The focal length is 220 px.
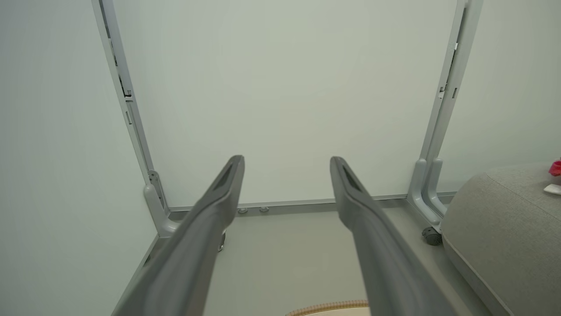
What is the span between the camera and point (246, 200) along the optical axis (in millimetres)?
787

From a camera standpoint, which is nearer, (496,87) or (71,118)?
(71,118)

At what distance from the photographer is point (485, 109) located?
71.1cm

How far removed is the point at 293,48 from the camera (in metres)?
0.590

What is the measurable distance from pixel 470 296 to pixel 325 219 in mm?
452

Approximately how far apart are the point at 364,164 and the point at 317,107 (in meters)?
0.276

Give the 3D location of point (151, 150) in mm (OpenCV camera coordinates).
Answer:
(-407, -2, 671)

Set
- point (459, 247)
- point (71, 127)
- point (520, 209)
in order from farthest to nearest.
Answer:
point (459, 247) → point (520, 209) → point (71, 127)

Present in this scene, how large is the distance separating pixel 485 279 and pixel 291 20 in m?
0.775

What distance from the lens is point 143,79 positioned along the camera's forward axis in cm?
58.3

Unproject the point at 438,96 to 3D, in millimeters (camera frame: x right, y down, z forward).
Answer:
(512, -178, 687)

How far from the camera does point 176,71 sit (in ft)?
1.916

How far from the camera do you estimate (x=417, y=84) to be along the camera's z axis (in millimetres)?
662

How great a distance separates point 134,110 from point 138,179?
20.1cm

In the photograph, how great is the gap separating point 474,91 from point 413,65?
0.249 m

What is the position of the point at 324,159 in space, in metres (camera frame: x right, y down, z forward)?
(0.149, 0.028, 0.741)

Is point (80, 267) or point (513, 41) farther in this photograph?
point (513, 41)

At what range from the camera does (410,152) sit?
761 mm

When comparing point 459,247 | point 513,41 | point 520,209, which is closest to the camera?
point 520,209

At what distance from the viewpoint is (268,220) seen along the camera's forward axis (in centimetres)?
81.8

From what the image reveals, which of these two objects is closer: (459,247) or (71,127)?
(71,127)

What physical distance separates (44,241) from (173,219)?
0.494 metres

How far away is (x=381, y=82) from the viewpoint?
650 mm
